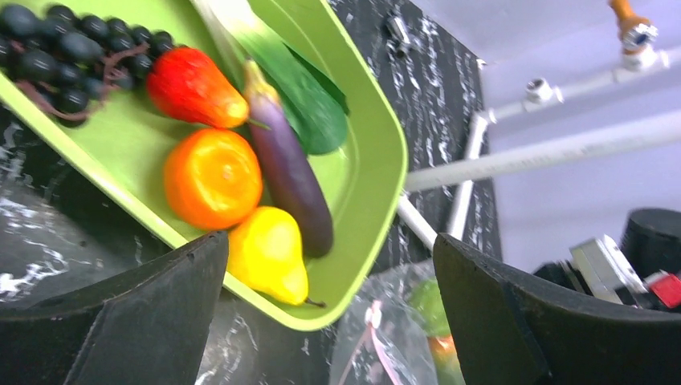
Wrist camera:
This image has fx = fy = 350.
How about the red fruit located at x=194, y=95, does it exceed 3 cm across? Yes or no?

yes

